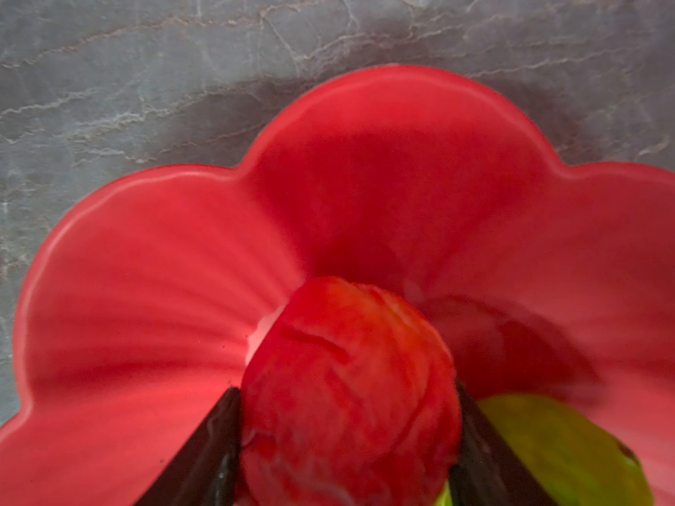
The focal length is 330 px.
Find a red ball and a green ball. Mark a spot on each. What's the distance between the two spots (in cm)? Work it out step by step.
Red ball: pixel (345, 341), depth: about 7.8 cm
Green ball: pixel (557, 442), depth: about 9.7 cm
Gap in the image plane: about 7.2 cm
Depth gap = 9.7 - 7.8 = 1.9 cm
Distance = sqrt(gap in the image plane^2 + depth gap^2) = sqrt(7.2^2 + 1.9^2) = 7.4 cm
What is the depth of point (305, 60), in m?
0.13
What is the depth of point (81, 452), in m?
0.11
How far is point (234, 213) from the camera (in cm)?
10.0
